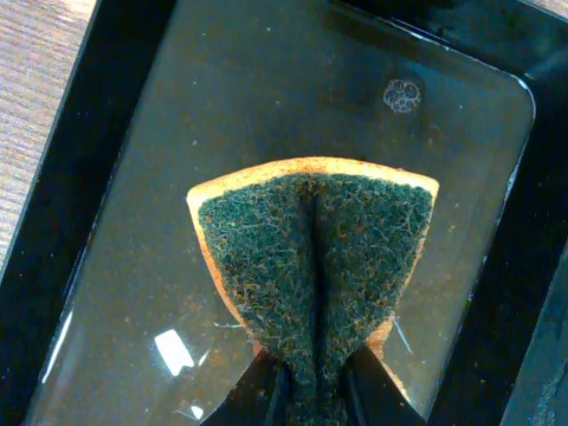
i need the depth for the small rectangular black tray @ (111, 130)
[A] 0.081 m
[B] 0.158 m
B
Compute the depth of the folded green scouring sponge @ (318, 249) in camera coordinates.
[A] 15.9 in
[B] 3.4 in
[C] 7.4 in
B
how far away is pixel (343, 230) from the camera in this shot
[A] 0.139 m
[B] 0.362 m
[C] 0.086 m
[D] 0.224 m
C
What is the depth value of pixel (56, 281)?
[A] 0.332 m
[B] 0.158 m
B
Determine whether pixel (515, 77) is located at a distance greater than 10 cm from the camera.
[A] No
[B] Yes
B
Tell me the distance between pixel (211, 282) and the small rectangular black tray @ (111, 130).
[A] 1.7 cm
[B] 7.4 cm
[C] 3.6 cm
B
